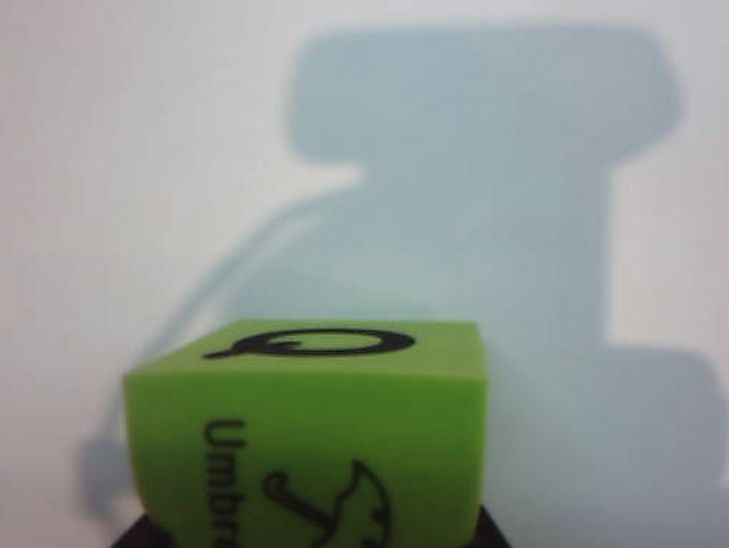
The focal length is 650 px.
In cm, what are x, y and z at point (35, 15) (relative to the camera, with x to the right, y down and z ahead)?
(-7.8, -6.1, 15.7)

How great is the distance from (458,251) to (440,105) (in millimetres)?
33

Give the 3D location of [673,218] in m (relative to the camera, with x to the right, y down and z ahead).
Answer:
(0.066, -0.012, 0.138)

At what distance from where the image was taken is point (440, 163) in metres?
0.14

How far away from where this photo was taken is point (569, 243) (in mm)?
142

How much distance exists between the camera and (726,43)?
133 millimetres

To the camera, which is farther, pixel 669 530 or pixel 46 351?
pixel 46 351

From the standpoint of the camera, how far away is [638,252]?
5.49 inches

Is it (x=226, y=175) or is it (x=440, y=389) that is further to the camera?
(x=226, y=175)

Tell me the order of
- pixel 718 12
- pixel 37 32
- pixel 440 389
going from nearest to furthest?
pixel 440 389
pixel 718 12
pixel 37 32

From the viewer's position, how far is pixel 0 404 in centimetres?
16.8

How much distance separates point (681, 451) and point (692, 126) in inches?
2.76

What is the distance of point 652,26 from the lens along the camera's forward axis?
135mm

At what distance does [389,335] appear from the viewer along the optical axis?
134 millimetres

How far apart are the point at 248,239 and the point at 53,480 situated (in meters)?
0.08

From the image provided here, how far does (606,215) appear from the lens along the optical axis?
140 millimetres

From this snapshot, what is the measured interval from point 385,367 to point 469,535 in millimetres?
26

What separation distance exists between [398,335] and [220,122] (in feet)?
0.21

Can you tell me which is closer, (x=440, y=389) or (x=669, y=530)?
(x=440, y=389)

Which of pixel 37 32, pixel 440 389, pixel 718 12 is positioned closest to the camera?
pixel 440 389

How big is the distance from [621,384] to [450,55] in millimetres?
82

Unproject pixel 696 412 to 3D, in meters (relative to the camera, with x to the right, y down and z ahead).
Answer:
(0.072, 0.030, 0.140)

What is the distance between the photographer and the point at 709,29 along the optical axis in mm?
134
